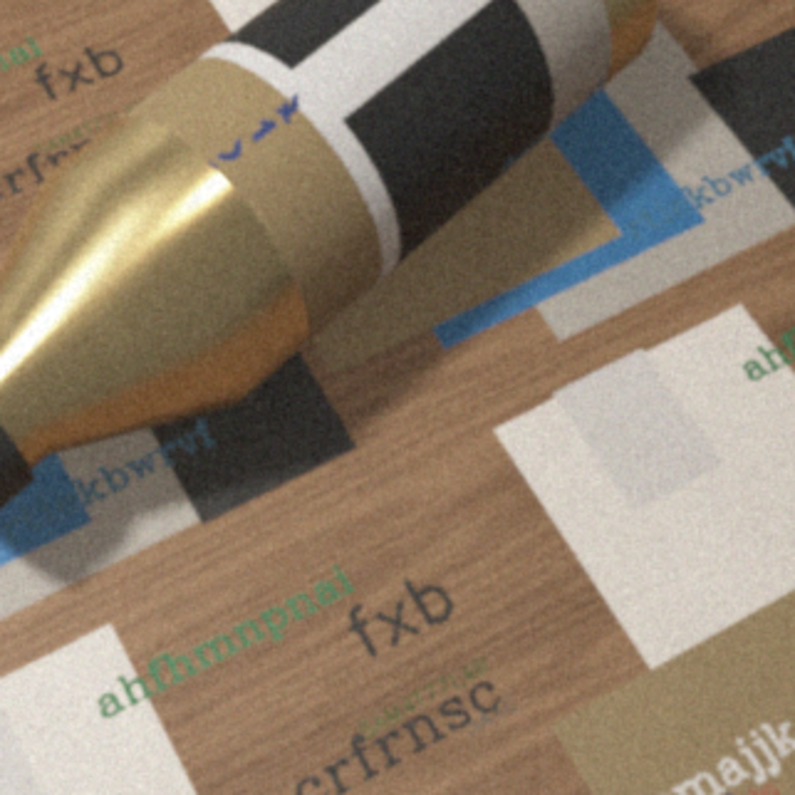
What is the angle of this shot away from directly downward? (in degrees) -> 26°
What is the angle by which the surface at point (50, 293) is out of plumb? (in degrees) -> 65°
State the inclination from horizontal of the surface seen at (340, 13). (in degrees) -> 11°
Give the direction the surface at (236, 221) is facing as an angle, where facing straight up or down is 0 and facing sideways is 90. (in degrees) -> 29°
